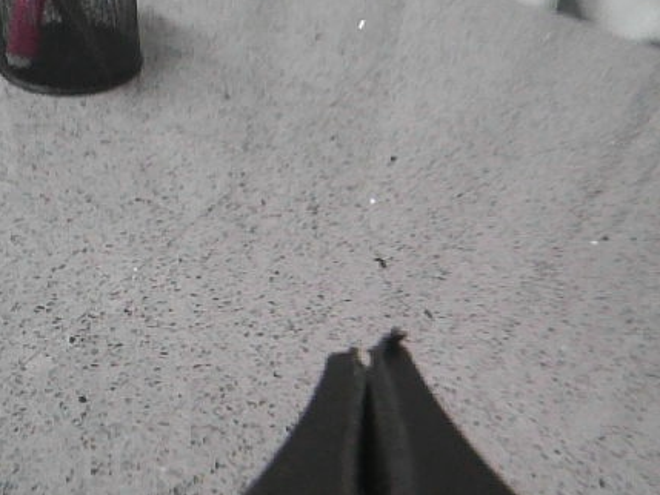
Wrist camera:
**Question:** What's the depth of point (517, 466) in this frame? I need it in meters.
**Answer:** Looks like 0.295 m.

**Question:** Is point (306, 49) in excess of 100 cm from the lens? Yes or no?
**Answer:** no

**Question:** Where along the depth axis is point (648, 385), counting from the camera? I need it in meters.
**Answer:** About 0.331 m from the camera.

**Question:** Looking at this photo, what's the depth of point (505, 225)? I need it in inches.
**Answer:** It's 15.8 in away.

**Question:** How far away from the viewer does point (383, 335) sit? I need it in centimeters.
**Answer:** Approximately 33.5 cm.

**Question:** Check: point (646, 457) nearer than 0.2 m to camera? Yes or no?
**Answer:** no

